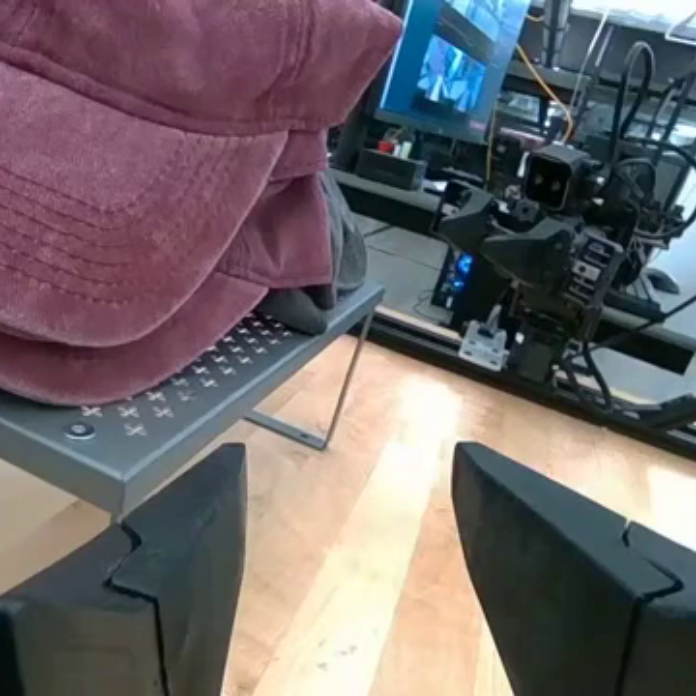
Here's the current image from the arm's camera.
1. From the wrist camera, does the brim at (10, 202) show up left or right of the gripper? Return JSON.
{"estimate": "left"}
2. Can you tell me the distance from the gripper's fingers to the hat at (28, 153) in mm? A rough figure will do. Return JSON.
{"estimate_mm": 124}
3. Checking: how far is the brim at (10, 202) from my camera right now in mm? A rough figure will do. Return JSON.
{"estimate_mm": 164}
